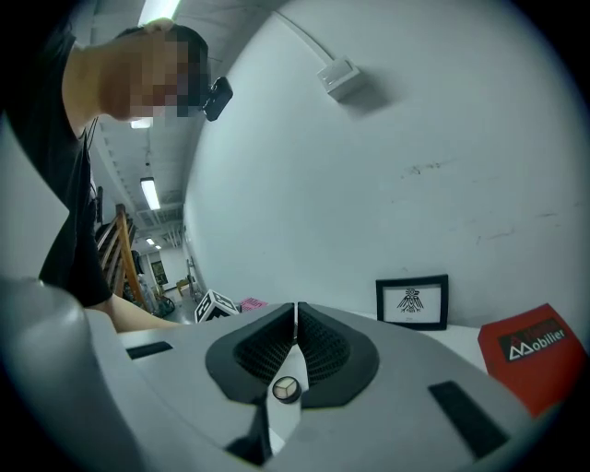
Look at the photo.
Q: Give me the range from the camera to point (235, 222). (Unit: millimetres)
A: The camera is 746 mm from point (235, 222).
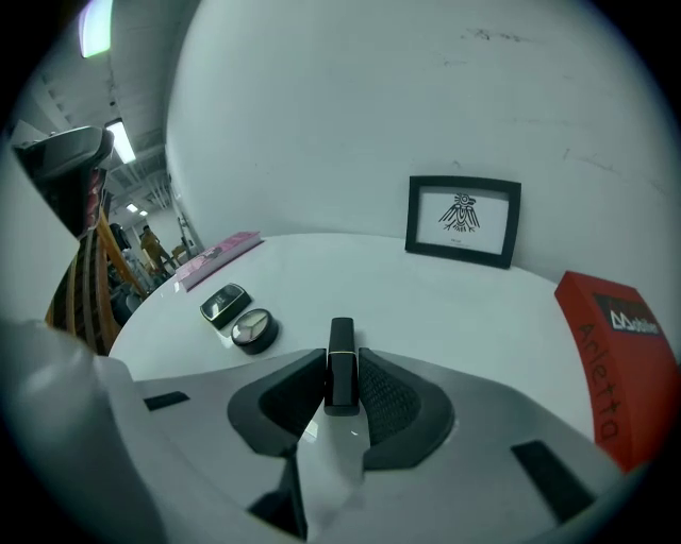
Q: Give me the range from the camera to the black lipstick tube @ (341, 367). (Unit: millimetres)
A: The camera is 106 mm from the black lipstick tube @ (341, 367).
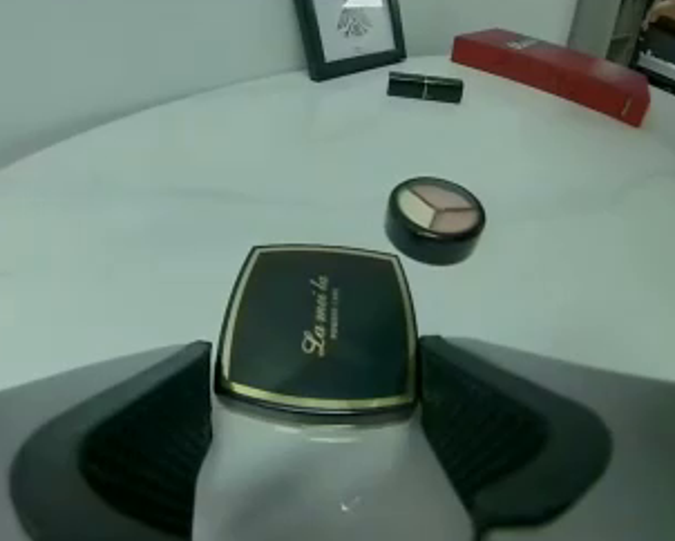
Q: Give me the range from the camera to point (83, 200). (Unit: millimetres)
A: The camera is 176 mm from point (83, 200).
